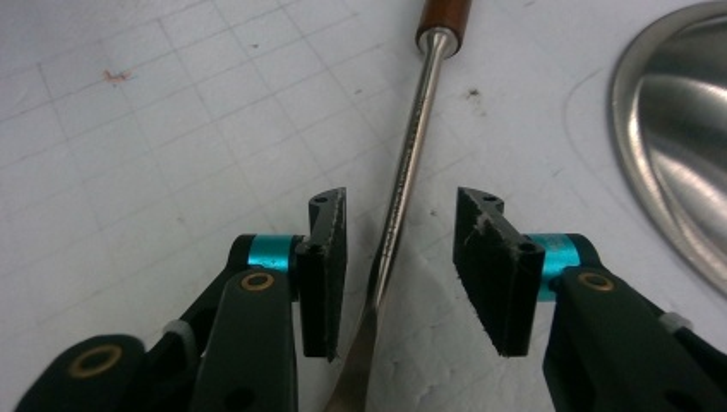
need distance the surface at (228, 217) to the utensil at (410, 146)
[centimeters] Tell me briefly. Measured point to point, the surface at (228, 217) and the utensil at (410, 146) are 6.5 cm apart.
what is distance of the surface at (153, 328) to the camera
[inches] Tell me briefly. The range from the camera to the surface at (153, 328) is 4.3 in.
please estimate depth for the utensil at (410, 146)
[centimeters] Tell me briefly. Measured from the camera, the utensil at (410, 146) is 12.6 cm away.
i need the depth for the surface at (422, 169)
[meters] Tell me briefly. The camera sees the surface at (422, 169) at a depth of 0.130 m.
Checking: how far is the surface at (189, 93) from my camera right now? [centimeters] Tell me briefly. Measured from the camera, the surface at (189, 93) is 14.1 cm away.
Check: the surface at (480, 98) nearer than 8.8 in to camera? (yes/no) Yes.
